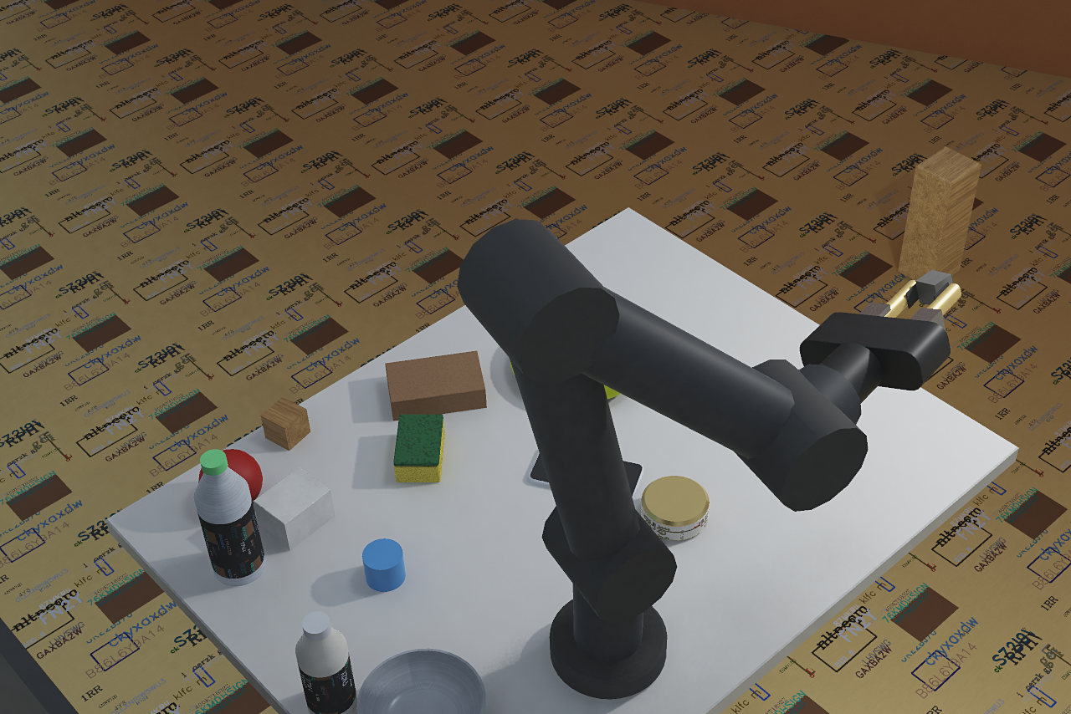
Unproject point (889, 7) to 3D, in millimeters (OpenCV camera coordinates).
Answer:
(960, -947, 4150)

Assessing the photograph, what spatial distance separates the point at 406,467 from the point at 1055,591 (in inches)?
56.84

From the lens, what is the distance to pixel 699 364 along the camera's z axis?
1409 mm

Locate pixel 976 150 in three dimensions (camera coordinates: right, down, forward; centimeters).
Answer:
(110.8, -51.9, 385.2)

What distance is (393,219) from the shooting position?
371.3cm

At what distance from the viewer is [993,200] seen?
3.701 meters

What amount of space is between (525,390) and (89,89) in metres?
3.100

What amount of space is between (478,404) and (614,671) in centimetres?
49.1

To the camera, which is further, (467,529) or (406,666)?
(467,529)

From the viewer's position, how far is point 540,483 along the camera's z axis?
1984mm

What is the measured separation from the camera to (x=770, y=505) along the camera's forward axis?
1951mm

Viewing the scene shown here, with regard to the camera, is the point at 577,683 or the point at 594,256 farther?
the point at 594,256

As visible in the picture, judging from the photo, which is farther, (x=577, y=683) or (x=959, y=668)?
(x=959, y=668)

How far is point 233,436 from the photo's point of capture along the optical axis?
318.8cm

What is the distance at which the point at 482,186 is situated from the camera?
12.477ft

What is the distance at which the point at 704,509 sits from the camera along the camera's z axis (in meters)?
1.905

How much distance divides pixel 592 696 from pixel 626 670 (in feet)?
0.167
